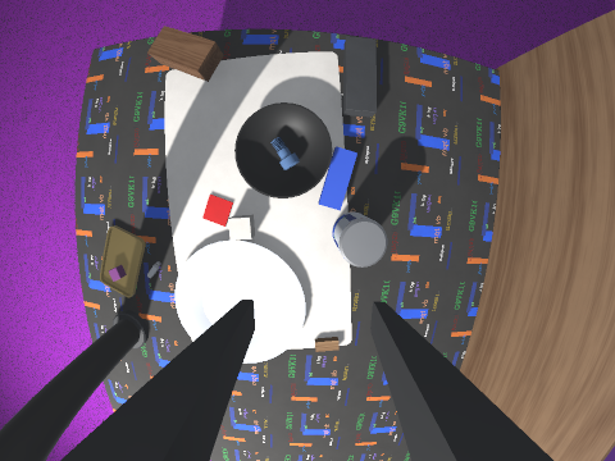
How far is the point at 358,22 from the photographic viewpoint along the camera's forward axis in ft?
3.336

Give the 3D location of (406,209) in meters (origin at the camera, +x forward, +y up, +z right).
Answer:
(0.528, 0.040, 0.186)

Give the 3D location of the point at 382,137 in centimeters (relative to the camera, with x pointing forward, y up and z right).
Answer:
(50.6, 17.0, 13.7)

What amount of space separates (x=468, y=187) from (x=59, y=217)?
5.572ft

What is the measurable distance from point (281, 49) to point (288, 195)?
0.283 metres

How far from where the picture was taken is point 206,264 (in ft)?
1.728

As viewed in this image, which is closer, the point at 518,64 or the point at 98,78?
the point at 518,64

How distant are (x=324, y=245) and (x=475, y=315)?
0.387 metres

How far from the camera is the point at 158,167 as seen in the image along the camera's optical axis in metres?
0.507

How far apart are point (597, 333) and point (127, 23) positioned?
1863mm

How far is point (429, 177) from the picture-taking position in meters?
0.519

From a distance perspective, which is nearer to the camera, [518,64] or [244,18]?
[518,64]

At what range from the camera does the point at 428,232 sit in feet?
1.757

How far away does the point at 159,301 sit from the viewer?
54.9 cm

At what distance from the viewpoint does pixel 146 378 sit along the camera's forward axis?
0.582 metres

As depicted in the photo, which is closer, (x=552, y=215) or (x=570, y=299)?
(x=570, y=299)

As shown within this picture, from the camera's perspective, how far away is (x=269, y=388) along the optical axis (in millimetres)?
585
